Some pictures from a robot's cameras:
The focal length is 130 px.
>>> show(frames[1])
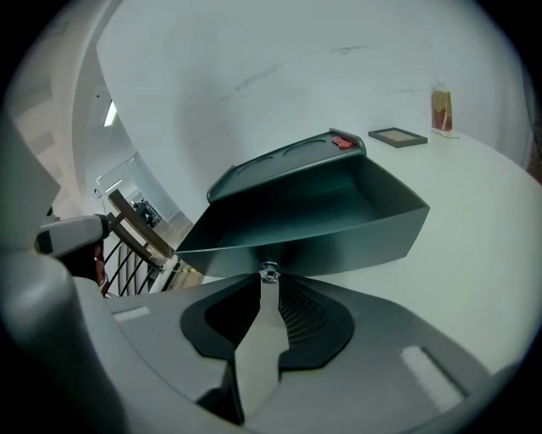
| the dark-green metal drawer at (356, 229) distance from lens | 9 centimeters |
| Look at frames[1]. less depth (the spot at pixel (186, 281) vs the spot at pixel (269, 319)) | the spot at pixel (269, 319) |
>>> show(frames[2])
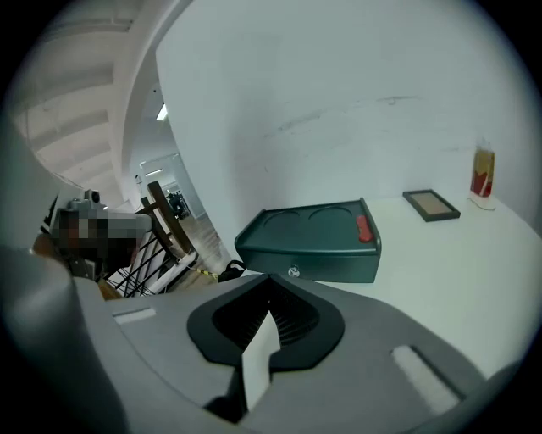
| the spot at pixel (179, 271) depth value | 148 centimeters |
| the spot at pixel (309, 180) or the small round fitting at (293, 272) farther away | the spot at pixel (309, 180) |
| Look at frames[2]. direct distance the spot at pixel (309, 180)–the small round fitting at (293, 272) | 32 centimeters |
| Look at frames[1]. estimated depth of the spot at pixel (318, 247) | 10 centimeters |
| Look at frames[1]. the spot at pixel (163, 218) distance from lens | 384 centimeters |
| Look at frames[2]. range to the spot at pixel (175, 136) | 59 centimeters |
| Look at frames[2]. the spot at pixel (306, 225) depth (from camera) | 23 centimeters |
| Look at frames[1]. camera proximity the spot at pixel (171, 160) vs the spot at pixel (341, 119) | the spot at pixel (341, 119) |
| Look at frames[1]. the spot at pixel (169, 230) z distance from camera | 301 centimeters |
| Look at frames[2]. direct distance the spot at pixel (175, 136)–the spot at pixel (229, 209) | 57 centimeters |
